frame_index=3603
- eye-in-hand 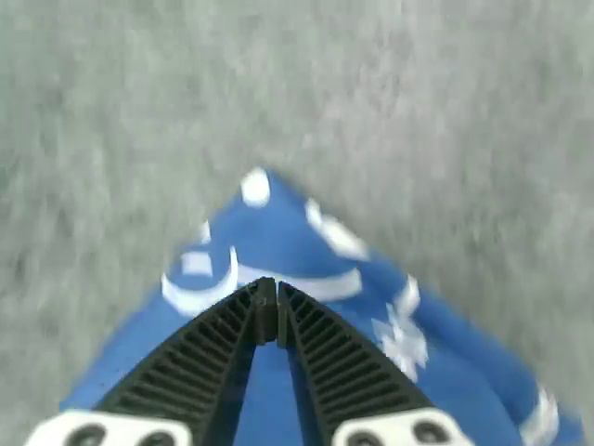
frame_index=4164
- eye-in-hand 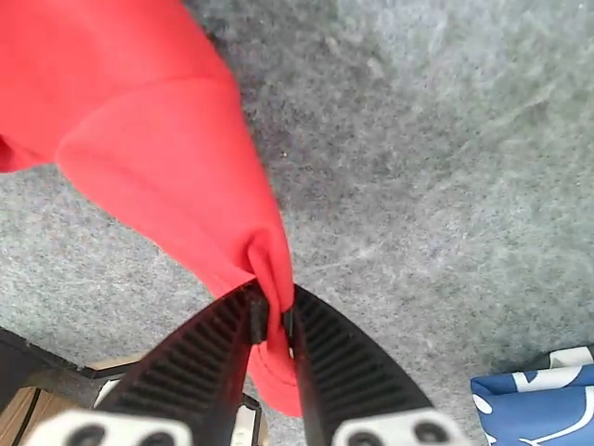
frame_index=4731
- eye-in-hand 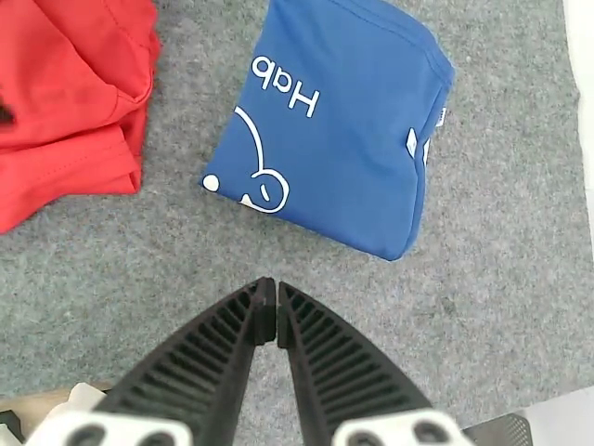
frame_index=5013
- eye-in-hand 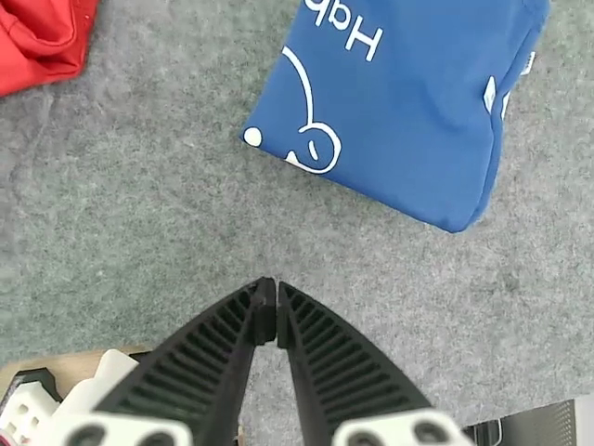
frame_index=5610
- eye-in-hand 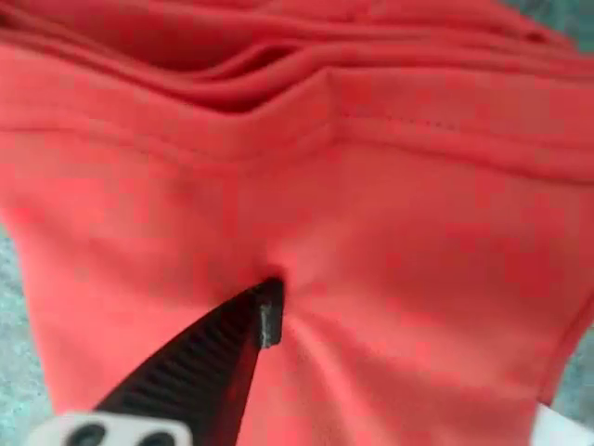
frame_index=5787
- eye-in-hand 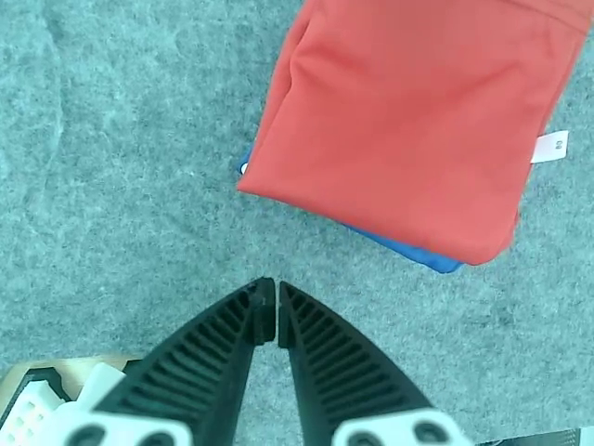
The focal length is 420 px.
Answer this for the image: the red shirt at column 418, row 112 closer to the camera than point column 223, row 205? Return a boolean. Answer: True
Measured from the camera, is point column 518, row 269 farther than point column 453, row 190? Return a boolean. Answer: True
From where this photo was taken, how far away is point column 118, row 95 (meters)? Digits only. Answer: 0.235
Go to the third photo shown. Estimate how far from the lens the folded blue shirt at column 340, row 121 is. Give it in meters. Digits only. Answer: 0.278
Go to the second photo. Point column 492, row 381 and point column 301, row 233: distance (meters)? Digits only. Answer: 0.126
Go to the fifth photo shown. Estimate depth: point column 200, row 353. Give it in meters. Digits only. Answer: 0.097
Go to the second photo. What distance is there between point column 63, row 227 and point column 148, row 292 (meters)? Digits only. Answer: 0.052
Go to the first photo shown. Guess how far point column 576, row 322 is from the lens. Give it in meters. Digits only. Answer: 0.181
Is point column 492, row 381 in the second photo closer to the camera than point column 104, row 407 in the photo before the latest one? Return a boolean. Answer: False
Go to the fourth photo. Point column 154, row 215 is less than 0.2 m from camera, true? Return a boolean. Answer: False
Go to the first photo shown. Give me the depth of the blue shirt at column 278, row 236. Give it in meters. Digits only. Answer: 0.153
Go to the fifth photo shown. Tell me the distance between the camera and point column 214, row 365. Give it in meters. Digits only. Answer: 0.094
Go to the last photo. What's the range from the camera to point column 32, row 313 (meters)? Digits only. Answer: 0.243
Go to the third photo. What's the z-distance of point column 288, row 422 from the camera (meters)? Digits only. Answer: 0.291
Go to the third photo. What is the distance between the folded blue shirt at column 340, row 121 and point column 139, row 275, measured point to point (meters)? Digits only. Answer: 0.162
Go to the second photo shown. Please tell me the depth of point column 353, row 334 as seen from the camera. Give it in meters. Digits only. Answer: 0.107
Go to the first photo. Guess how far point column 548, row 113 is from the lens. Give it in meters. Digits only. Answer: 0.163
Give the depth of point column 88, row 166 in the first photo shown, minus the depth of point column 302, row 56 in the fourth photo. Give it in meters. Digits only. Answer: -0.071
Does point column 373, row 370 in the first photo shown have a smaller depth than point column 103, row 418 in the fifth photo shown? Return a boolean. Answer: False
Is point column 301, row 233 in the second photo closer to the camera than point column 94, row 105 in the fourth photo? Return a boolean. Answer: True
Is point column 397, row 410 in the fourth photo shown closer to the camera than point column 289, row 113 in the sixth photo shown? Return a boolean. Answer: True
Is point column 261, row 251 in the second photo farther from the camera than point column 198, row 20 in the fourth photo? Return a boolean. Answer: False
